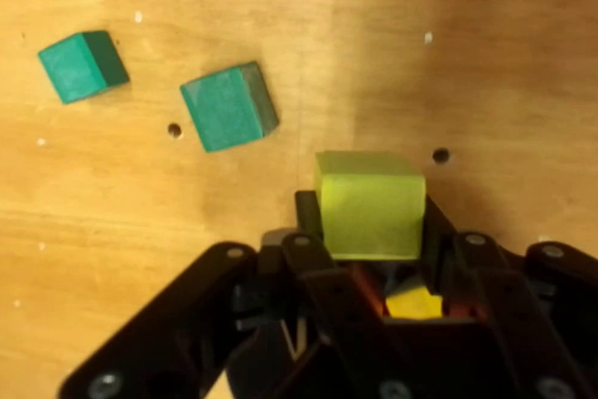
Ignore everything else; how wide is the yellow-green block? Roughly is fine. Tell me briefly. Something like 36 millimeters.
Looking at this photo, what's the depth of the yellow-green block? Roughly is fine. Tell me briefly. The yellow-green block sits about 150 millimeters away.
